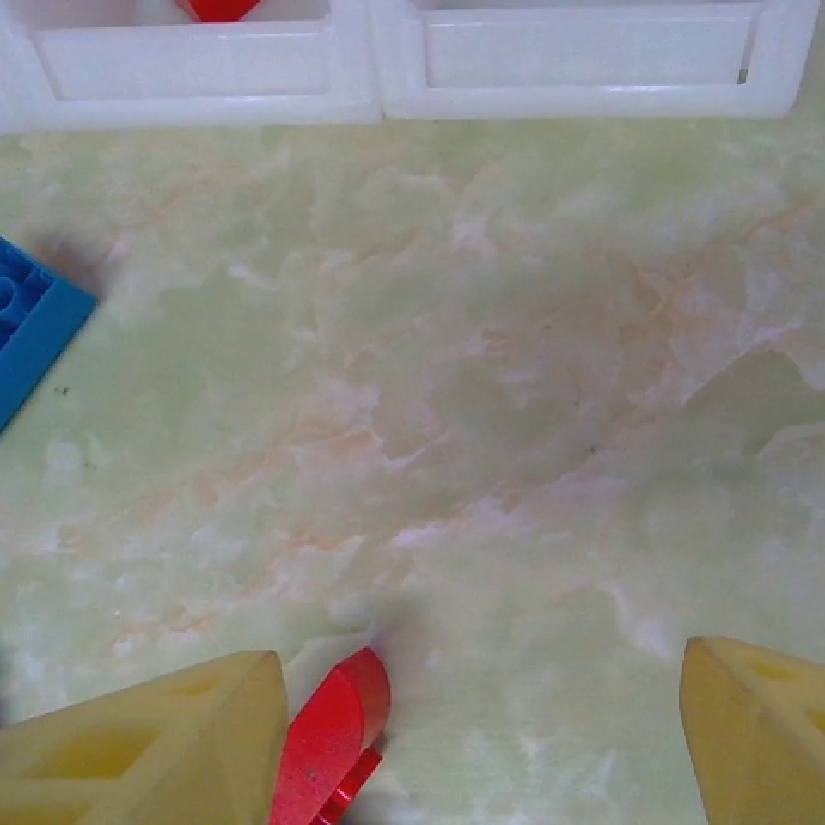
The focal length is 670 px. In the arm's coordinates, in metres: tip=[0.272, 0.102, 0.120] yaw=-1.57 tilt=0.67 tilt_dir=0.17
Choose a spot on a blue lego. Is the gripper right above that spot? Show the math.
Blue lego: pixel (7, 318)
Spot straight below the gripper: (531, 618)
Gap right in the image ≈ -0.164 m
Gap up in the image ≈ 0.096 m
Image right, in the arm's axes = (cos(yaw), sin(yaw)) = (cos(-1.57), sin(-1.57)) = (0.001, -1.000)
Image up, in the arm's axes = (-sin(yaw), cos(yaw)) = (1.000, 0.001)
Move = gap right * image right + gap up * image up = -0.164 * (0.001, -1.000) + 0.096 * (1.000, 0.001) = (0.096, 0.164) m
Goal = tip + move = (0.272, 0.102) + (0.096, 0.164) = (0.368, 0.266) m
Distance to move = sqrt(0.096^2 + 0.164^2) = 0.190 m
Lined up (within 0.02 m)? 0.190 >= 0.02, so no
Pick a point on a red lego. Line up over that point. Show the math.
Red lego: pixel (329, 760)
Spot straight below the gripper: (531, 618)
Gap right in the image ≈ -0.050 m
Gap up in the image ≈ -0.032 m
Image right, in the arm's axes = (cos(yaw), sin(yaw)) = (cos(-1.57), sin(-1.57)) = (0.001, -1.000)
Image up, in the arm's axes = (-sin(yaw), cos(yaw)) = (1.000, 0.001)
Move = gap right * image right + gap up * image up = -0.050 * (0.001, -1.000) + (-0.032) * (1.000, 0.001) = (-0.032, 0.050) m
Goal = tip + move = (0.272, 0.102) + (-0.032, 0.050) = (0.240, 0.152) m
Distance to move = sqrt((-0.032)^2 + 0.050^2) = 0.059 m
Lined up to begin with (within 0.02 m)? 0.059 >= 0.02, so no
